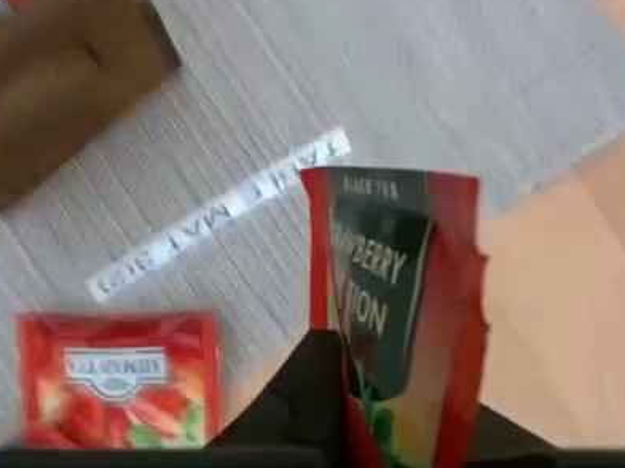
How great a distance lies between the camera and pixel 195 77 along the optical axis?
17.7 cm

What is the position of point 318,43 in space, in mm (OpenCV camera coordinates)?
(2, -66, 180)

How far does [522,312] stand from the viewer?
0.179m

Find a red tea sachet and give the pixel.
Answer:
[393, 268]

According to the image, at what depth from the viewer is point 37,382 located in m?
0.165

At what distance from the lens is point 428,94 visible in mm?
181

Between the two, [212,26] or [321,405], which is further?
[212,26]

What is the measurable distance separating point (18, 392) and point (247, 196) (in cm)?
10.4

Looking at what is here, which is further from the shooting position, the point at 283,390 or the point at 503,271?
the point at 503,271

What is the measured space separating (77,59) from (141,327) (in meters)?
0.083

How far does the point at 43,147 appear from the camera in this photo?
0.155 metres

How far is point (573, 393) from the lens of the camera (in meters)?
0.179

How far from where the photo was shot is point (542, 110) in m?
0.182

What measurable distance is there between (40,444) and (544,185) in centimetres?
19.2

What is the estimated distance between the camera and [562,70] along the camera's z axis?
0.601 ft

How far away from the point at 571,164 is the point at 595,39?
0.148 ft

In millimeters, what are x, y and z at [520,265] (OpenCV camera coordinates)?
(72, 11, 180)

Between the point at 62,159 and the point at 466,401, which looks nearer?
the point at 466,401
